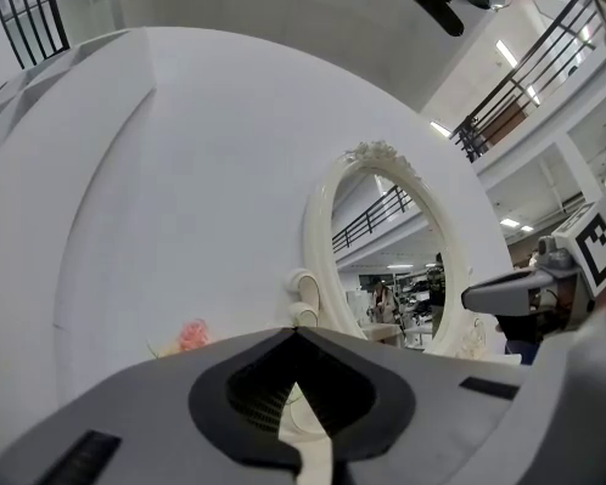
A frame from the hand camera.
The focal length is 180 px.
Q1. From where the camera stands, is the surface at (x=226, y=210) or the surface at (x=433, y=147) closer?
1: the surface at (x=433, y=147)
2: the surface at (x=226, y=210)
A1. 2

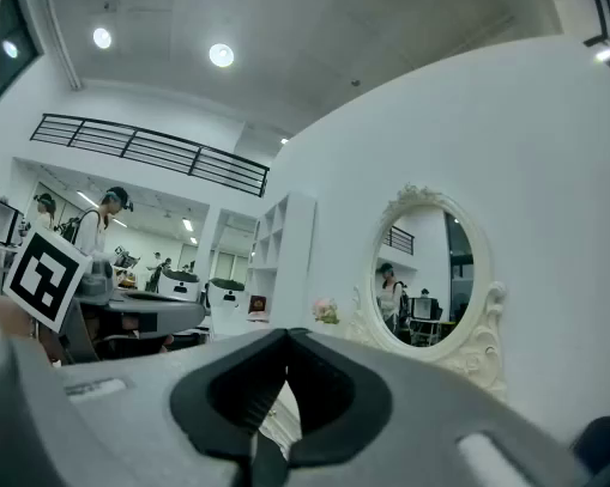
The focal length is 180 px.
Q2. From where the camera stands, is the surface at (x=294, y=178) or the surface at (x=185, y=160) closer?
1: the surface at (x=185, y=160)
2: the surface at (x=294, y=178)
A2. 2

